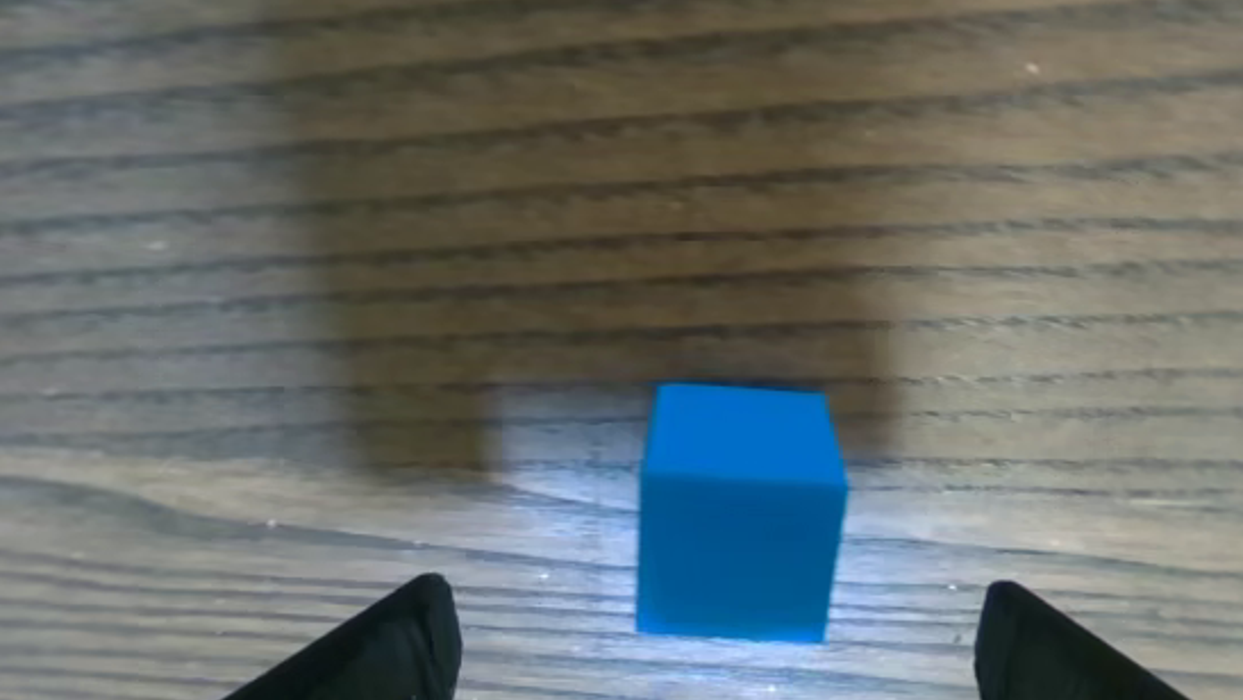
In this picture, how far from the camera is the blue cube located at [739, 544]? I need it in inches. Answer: 4
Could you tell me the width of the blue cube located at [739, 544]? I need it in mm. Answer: 25
